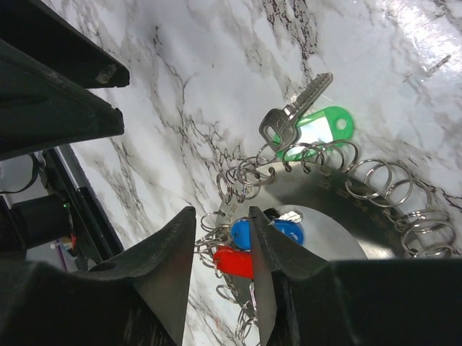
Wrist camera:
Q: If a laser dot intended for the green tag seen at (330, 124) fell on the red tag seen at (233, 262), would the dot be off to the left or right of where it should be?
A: Left.
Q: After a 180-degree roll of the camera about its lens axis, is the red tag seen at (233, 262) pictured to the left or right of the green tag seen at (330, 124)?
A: Right.
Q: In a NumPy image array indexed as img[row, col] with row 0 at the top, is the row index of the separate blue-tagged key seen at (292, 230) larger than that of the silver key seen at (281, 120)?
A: Yes.
